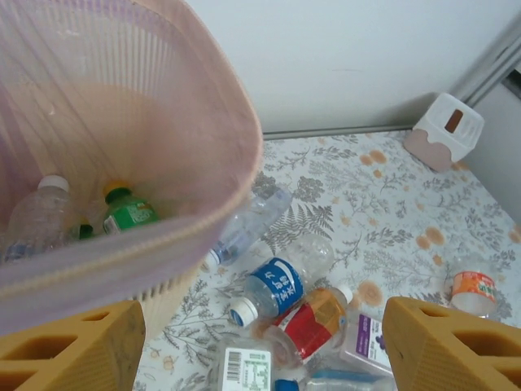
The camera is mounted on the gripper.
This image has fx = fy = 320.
If the blue-labelled bottle at pixel (278, 284) were nudged slightly to the left from the camera's view, would the blue-labelled bottle at pixel (278, 284) and the green bottle at pixel (129, 211) end up closer together or further apart?
Answer: closer together
From the camera's angle, does the green bottle at pixel (129, 211) head right if it's pushed away from the blue-labelled bottle at pixel (278, 284)?
Answer: no
After a quarter turn clockwise of the image, which of the green bottle at pixel (129, 211) or the blue-labelled bottle at pixel (278, 284) lies closer to the right edge?
Answer: the green bottle
